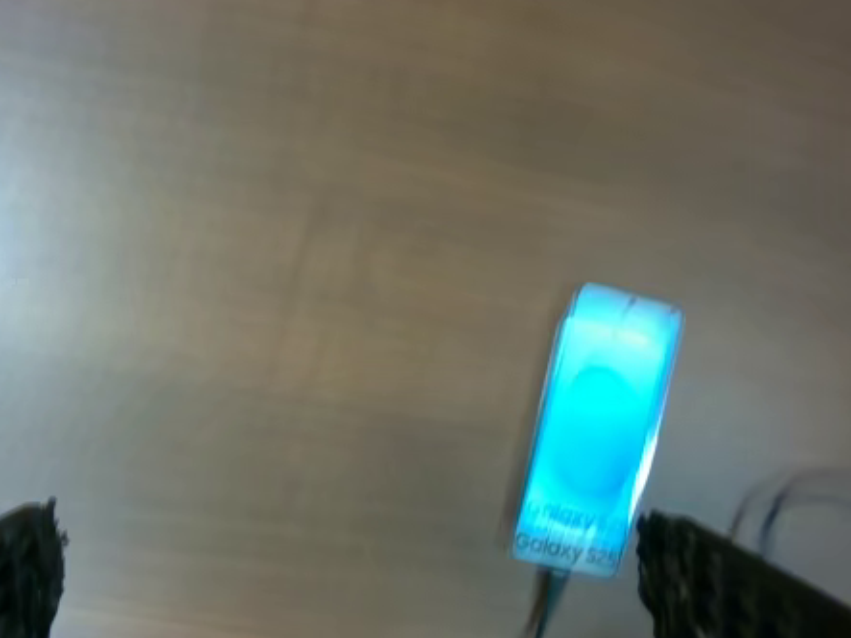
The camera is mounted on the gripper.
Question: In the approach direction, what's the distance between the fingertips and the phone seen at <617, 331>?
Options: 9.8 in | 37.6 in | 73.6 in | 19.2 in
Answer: 9.8 in

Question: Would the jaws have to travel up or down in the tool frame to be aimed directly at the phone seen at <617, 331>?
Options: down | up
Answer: down

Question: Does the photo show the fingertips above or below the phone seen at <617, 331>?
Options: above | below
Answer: below

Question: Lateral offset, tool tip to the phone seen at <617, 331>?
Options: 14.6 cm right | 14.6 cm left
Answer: 14.6 cm right

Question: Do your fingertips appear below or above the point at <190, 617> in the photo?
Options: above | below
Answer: above

